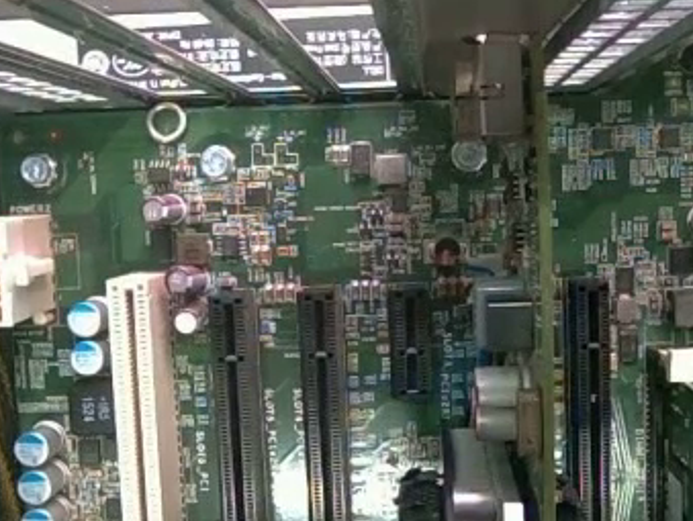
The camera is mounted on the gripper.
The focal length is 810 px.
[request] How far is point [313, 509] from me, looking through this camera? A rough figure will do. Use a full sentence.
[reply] The camera sees point [313, 509] at a depth of 19 cm.
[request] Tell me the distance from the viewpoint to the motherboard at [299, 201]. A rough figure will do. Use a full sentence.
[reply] The z-distance from the camera to the motherboard at [299, 201] is 19 cm.
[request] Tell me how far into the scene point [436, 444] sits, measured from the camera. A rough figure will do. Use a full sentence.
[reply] The distance between the lens and point [436, 444] is 19 cm.
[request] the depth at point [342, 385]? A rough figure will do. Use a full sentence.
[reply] In camera coordinates, point [342, 385] has a depth of 19 cm.
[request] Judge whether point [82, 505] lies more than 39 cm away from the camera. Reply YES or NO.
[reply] NO
